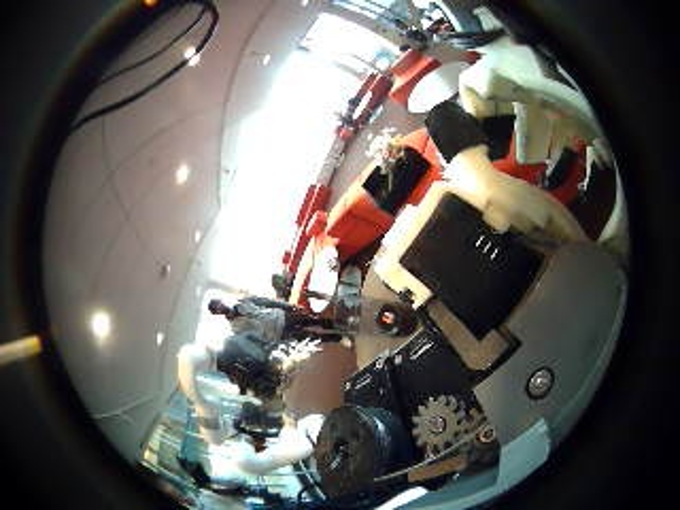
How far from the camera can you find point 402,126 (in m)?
2.360

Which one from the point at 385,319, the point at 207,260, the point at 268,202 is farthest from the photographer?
the point at 268,202

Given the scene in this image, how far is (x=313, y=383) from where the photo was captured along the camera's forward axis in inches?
90.79

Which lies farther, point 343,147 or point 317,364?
point 343,147

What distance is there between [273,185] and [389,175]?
186.88 inches

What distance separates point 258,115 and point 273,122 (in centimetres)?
51.2

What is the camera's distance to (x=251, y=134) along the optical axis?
3.789m

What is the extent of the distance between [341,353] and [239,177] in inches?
207.32

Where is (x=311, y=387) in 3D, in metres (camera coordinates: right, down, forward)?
(-0.401, 2.454, 2.303)

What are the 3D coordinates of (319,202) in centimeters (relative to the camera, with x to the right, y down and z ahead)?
(-43.4, -150.2, 488.6)

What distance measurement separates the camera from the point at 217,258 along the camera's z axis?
4.573 meters

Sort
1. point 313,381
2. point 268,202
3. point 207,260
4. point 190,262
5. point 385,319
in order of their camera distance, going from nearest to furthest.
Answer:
1. point 385,319
2. point 313,381
3. point 190,262
4. point 207,260
5. point 268,202

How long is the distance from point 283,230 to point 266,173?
1.986 meters

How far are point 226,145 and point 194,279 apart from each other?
3.281 metres

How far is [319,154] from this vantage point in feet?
16.156

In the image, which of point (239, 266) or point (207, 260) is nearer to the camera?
point (207, 260)

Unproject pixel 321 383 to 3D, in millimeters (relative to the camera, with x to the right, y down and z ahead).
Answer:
(-188, 2122, 2098)

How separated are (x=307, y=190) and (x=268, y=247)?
7.753ft

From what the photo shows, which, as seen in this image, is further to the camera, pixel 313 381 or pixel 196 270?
pixel 196 270

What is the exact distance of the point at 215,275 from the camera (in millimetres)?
4628

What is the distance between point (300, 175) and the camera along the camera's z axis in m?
5.030

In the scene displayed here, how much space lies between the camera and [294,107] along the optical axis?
3.747m

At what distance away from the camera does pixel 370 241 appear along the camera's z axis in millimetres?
2070
